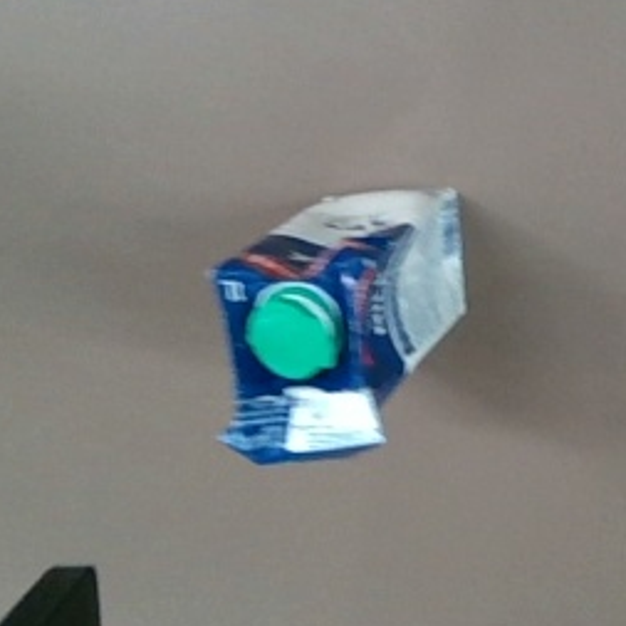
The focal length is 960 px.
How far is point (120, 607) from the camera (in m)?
0.610
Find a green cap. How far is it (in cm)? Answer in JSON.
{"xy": [290, 332], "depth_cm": 34.3}
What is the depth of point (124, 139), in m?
0.549
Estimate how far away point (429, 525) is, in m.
0.567
